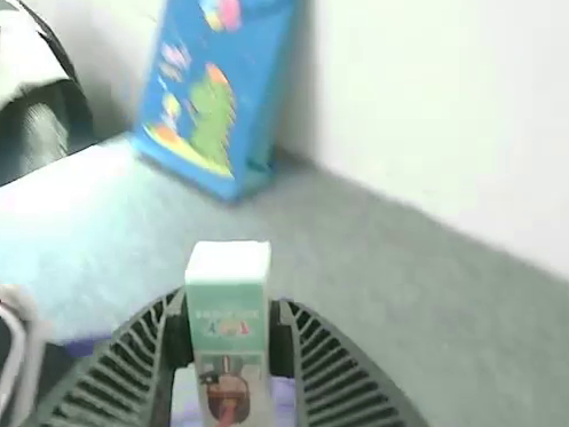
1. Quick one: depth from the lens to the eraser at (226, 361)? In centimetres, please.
approximately 12.3 centimetres
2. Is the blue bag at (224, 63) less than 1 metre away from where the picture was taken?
yes
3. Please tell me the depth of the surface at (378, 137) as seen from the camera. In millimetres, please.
approximately 558 millimetres
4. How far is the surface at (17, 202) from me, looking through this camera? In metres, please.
approximately 0.588 metres
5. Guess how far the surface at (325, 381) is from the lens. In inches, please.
approximately 3.9 inches
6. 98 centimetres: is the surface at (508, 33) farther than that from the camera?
no
